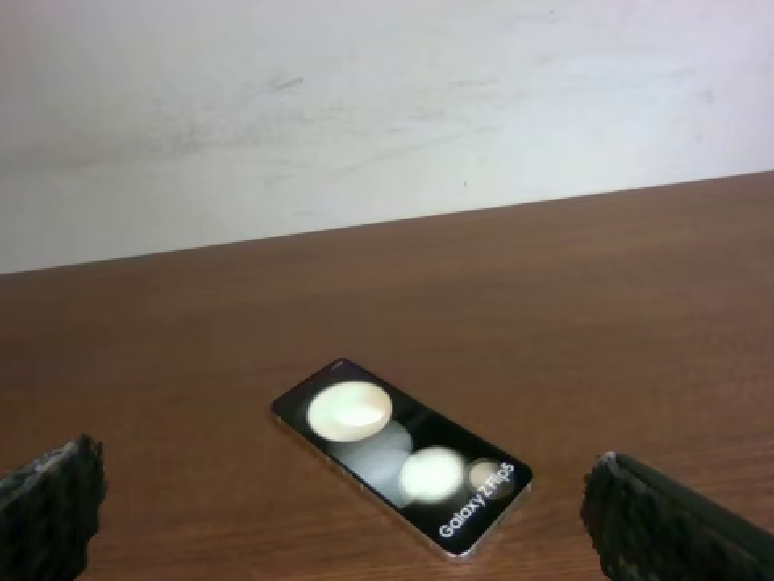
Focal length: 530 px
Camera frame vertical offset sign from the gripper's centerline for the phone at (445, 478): down
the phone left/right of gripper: right
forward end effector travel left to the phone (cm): 15
